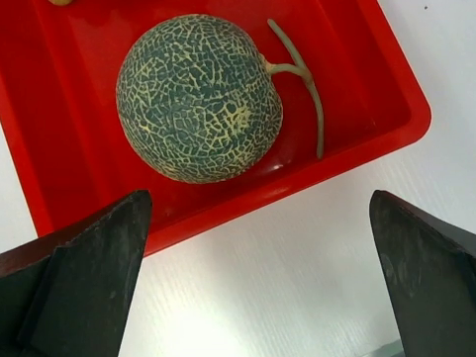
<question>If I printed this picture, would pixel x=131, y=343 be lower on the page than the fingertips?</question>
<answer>Yep.</answer>
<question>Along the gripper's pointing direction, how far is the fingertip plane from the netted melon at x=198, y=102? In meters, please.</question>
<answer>The netted melon at x=198, y=102 is 0.091 m ahead.</answer>
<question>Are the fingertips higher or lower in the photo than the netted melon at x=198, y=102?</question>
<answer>In the photo, the fingertips appear lower than the netted melon at x=198, y=102.</answer>
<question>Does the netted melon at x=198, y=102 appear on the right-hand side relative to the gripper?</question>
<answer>nope</answer>
